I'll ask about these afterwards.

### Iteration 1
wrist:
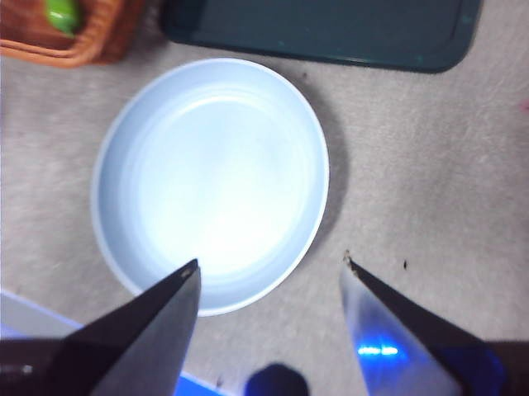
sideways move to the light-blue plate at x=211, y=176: left: 5.1 cm
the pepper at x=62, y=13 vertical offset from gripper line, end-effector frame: up: 10.6 cm

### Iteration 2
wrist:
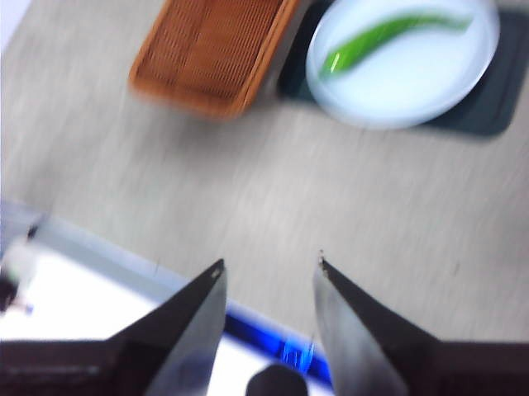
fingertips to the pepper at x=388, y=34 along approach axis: 36.2 cm
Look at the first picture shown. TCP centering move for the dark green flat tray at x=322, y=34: right: 4.1 cm, then up: 8.5 cm
